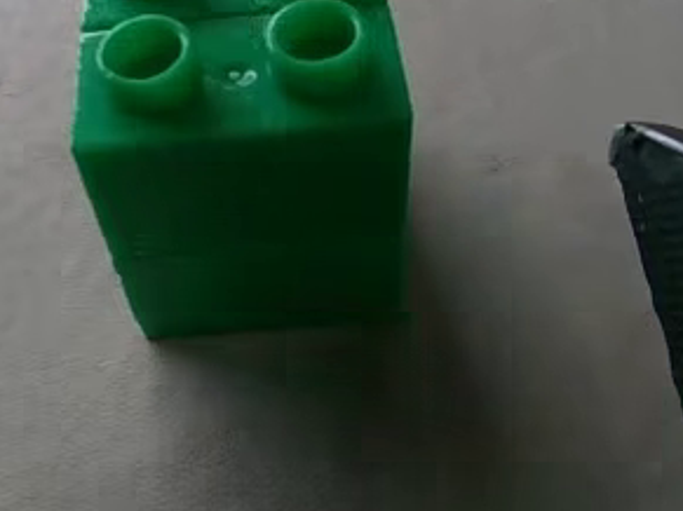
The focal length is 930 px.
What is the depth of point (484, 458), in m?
0.10
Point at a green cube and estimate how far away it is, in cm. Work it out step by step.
Position in the image: (240, 116)
Edges: (74, 135), (410, 99)
Apparent size = √((410 - 74)² + (135 - 99)²) = 338 px
Physical size ≈ 3.3 cm
Depth = focal length × physical size / apparent size = 930 × 3.3 / 338 = 9.1 cm
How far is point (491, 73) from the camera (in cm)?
13.9
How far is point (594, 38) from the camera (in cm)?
14.1
